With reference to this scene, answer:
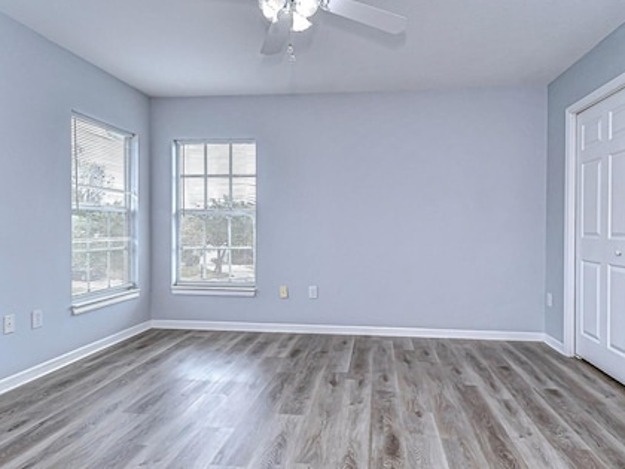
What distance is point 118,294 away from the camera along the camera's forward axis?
4.15 m

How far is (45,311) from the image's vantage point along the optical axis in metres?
3.26

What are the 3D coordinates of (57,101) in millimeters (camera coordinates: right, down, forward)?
(-1947, -1022, 3310)

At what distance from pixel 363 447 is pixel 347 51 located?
2703 millimetres

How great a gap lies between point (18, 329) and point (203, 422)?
1.57 meters

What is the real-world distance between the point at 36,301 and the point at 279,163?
240 centimetres

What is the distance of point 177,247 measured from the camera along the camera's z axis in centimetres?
471

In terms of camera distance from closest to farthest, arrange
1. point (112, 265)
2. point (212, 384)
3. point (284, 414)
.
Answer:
point (284, 414) < point (212, 384) < point (112, 265)

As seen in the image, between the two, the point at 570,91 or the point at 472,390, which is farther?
the point at 570,91

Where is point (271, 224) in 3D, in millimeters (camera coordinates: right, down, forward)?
(-417, -118, 4470)

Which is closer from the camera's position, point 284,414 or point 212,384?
point 284,414

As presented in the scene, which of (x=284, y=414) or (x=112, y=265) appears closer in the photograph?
(x=284, y=414)

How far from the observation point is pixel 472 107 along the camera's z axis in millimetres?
4090

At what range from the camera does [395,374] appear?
317 centimetres

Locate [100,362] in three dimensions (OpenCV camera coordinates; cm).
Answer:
(-167, 100, 350)

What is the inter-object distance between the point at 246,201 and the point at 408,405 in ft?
8.97

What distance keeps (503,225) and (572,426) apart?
7.12 feet

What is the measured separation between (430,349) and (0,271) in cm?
332

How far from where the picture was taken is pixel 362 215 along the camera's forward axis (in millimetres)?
4315

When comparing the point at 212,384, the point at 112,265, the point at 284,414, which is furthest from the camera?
the point at 112,265

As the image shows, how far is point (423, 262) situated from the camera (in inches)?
167

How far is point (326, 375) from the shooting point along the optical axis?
314 centimetres

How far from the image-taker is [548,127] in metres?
3.95
